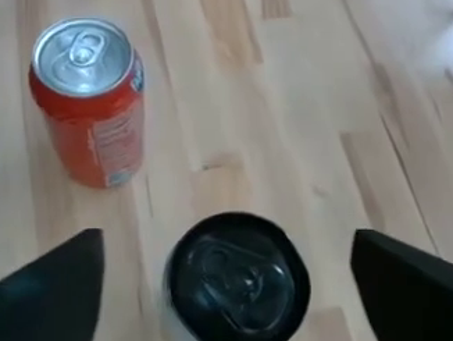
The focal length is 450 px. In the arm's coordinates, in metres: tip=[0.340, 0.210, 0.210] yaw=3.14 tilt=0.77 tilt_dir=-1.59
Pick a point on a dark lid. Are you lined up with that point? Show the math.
Dark lid: at (238, 286)
Where the gripper would land if lowered vertically: (223, 293)
Error right in the picture ≈ 0.006 m
Error up in the picture ≈ 0.003 m
Picture right, in the arm's axes = (cos(yaw), sin(yaw)) = (cos(3.14), sin(3.14)) = (-1.000, 0.002)
Picture up, in the arm's axes = (-sin(yaw), cos(yaw)) = (-0.002, -1.000)
Move = error right * picture right + error up * picture up = 0.006 * (-1.000, 0.002) + 0.003 * (-0.002, -1.000) = (-0.006, -0.003) m
Target = tip + move = (0.340, 0.210) + (-0.006, -0.003) = (0.334, 0.207) m
Length of the move = sqrt((-0.006)^2 + (-0.003)^2) = 0.007 m
Lined up (within 0.02 m)? 0.007 < 0.02, so yes
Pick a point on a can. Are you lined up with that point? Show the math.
Can: at (86, 74)
Where the gripper would land if lowered vertically: (223, 293)
Error right in the picture ≈ -0.068 m
Error up in the picture ≈ 0.120 m
Picture right, in the arm's axes = (cos(yaw), sin(yaw)) = (cos(3.14), sin(3.14)) = (-1.000, 0.002)
Picture up, in the arm's axes = (-sin(yaw), cos(yaw)) = (-0.002, -1.000)
Move = error right * picture right + error up * picture up = -0.068 * (-1.000, 0.002) + 0.120 * (-0.002, -1.000) = (0.068, -0.120) m
Target = tip + move = (0.340, 0.210) + (0.068, -0.120) = (0.408, 0.090) m
Length of the move = sqrt(0.068^2 + (-0.120)^2) = 0.138 m
Lined up (within 0.02 m)? 0.138 >= 0.02, so no
